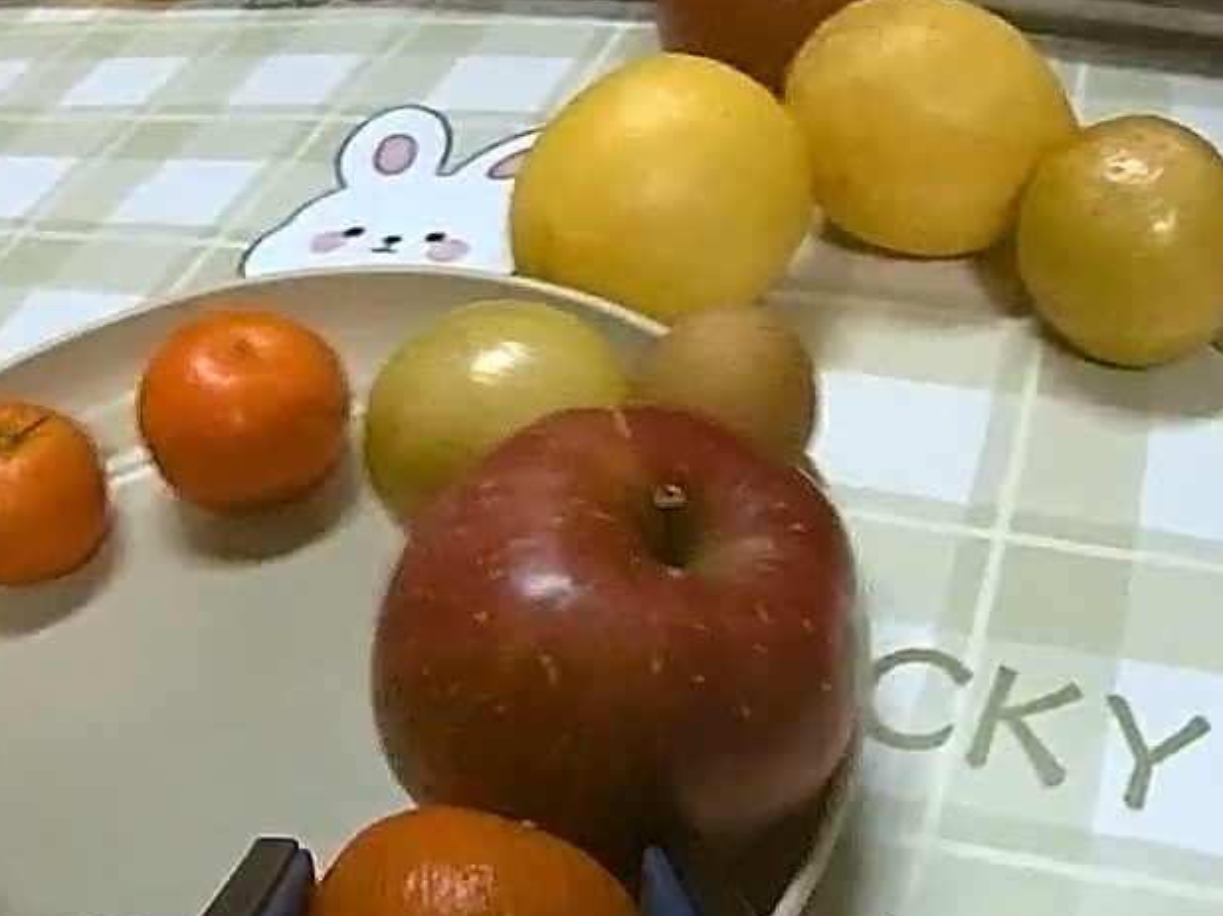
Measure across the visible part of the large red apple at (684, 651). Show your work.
Real span ≈ 5.8 cm
Opposite edges: (403, 554), (855, 710)
Span in pixels = √((855 − 403)² + (710 − 554)²) = 478 px
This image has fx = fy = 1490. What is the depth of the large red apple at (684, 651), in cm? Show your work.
Distance from the camera = focal length × real span / span in pixels = 1490 × 5.8 / 478 = 18.1 cm
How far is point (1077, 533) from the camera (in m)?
0.24
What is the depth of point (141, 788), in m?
0.23
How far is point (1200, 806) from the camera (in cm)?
20.0
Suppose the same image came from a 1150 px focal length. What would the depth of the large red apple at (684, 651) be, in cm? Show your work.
Distance from the camera = focal length × real span / span in pixels = 1150 × 5.8 / 478 = 14.0 cm
